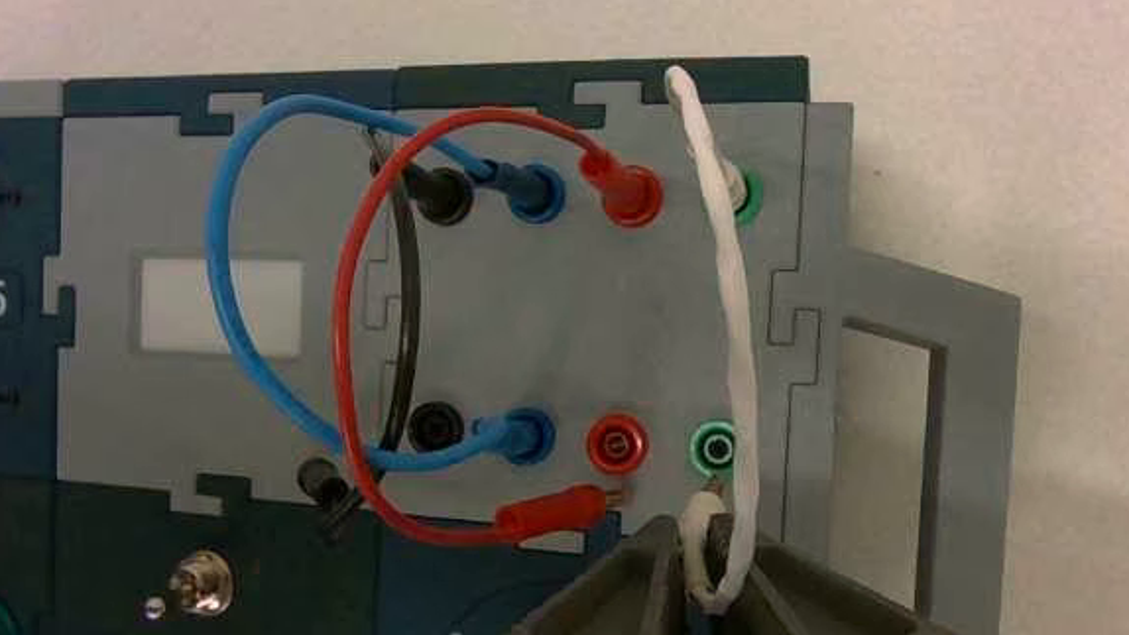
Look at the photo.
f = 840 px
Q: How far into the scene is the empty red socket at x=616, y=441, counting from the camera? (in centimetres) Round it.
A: The depth is 19 centimetres.
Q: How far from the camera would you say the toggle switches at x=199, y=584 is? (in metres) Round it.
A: 0.21 metres from the camera.
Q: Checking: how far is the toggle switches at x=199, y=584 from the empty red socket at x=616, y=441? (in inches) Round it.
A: About 5 inches.
